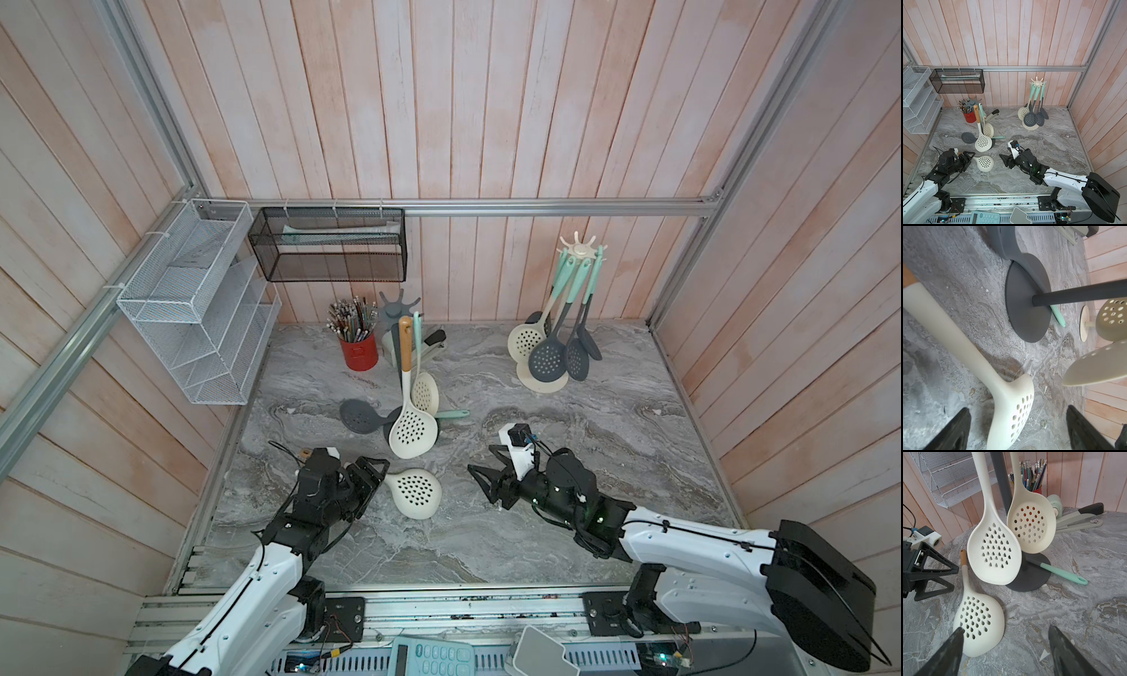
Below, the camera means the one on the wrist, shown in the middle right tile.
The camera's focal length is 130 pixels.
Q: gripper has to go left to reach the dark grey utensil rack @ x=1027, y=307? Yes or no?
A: no
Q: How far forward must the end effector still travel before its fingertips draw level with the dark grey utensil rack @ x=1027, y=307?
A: about 0.141 m
